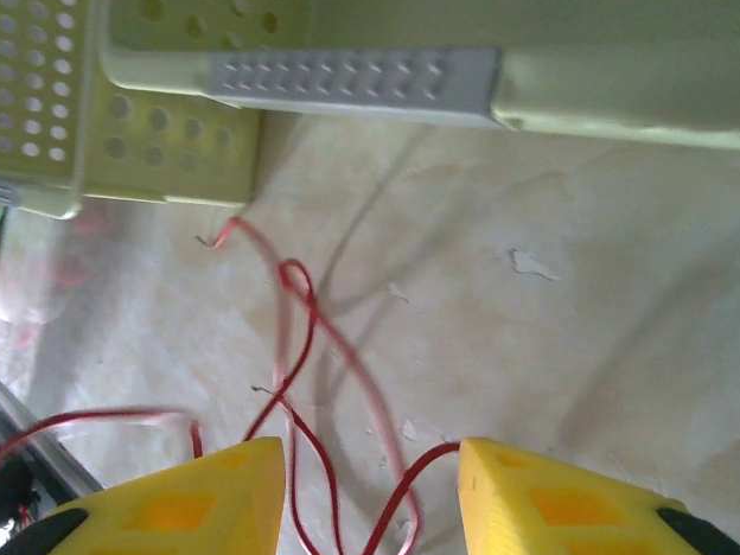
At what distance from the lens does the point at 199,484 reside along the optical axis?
0.07 m

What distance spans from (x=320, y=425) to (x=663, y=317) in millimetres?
141

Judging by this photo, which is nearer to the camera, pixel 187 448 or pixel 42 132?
pixel 187 448

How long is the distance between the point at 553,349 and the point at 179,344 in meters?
0.21

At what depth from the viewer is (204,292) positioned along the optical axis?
0.849 feet

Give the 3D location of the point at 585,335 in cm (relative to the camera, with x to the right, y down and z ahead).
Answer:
(6.6, 1.8, 14.2)

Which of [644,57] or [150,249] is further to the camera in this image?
[150,249]

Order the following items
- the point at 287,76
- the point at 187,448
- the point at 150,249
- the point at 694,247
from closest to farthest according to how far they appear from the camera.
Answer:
the point at 287,76 → the point at 694,247 → the point at 187,448 → the point at 150,249

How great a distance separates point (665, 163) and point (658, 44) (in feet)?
0.27

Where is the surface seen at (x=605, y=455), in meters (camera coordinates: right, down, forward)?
(0.071, 0.054, 0.138)

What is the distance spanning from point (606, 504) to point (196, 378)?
0.24 m

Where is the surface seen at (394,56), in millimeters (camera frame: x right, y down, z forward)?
(4, -40, 85)

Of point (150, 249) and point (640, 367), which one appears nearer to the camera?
point (640, 367)

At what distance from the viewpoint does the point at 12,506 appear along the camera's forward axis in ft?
1.28

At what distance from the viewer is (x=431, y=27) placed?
17.1 centimetres

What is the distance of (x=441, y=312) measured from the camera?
0.17 m

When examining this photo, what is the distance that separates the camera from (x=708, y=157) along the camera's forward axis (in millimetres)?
124

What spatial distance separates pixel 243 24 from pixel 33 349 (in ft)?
1.24

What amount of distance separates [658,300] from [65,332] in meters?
0.41

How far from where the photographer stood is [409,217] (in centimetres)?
18.0

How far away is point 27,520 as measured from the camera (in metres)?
0.40

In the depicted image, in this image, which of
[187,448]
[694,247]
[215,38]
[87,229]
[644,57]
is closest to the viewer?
[644,57]

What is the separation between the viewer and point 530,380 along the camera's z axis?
0.497 feet
